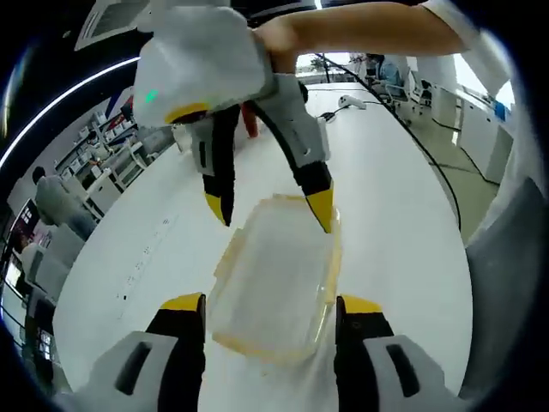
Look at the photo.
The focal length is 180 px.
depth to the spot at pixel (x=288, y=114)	11 cm.
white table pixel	(x=403, y=197)
